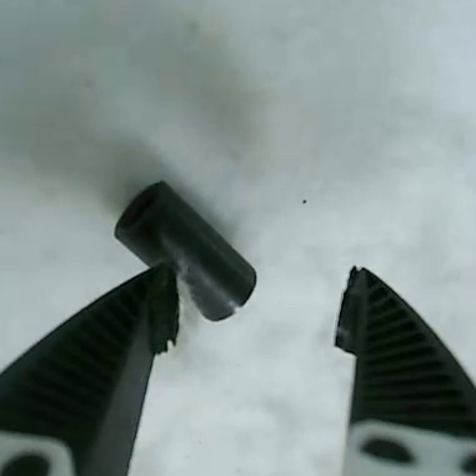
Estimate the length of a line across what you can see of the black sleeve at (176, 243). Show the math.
Physical size ≈ 3.7 cm
Opposite edges: (131, 201), (242, 305)
Size in pixels = √((242 − 131)² + (305 − 201)²) = 152 px
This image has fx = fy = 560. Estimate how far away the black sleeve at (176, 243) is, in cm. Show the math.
Depth = focal length × physical size / size in pixels = 560 × 3.7 / 152 = 13.6 cm
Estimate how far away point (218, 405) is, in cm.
15.8
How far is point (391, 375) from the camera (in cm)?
9.4
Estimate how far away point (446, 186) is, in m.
0.17
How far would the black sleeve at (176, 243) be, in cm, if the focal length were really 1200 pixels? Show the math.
Depth = focal length × physical size / size in pixels = 1200 × 3.7 / 152 = 29.2 cm
